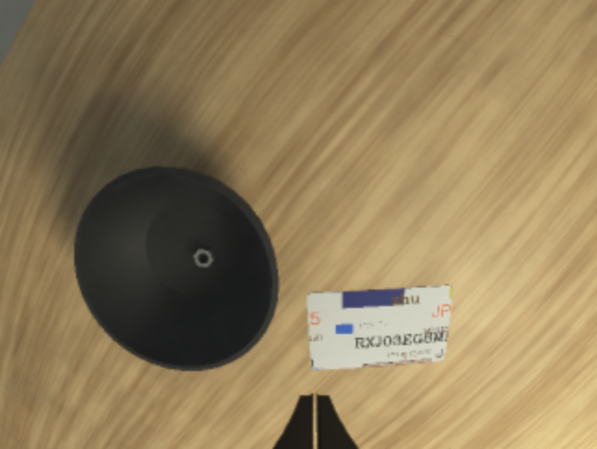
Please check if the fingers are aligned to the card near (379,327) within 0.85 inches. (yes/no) no
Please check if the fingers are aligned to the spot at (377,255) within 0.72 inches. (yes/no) no
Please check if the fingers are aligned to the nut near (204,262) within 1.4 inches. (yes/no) no
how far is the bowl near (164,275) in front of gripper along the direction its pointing 0.087 metres
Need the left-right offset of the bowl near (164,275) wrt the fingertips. 0.085 metres to the left
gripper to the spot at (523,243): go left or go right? right
